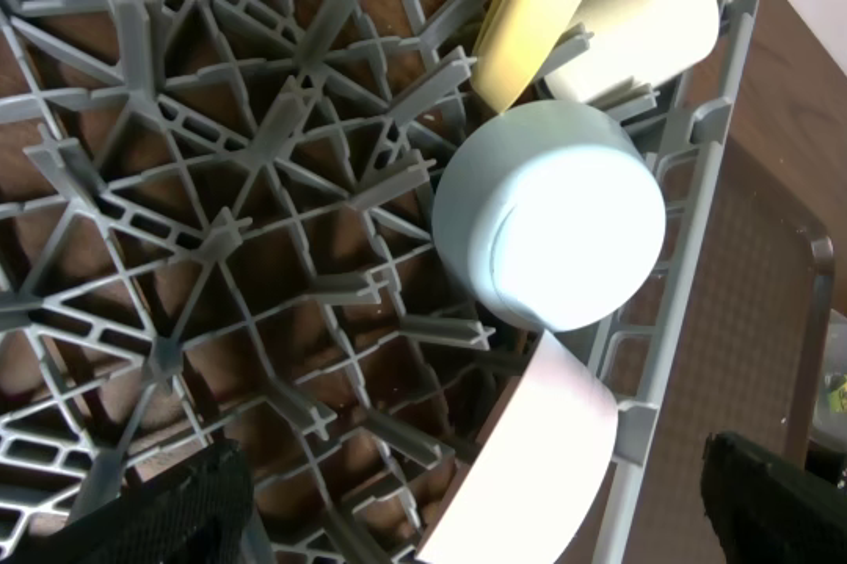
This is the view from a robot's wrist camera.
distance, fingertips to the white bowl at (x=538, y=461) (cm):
11.1
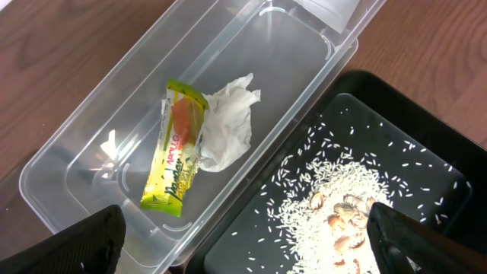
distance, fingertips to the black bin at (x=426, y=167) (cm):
25.4
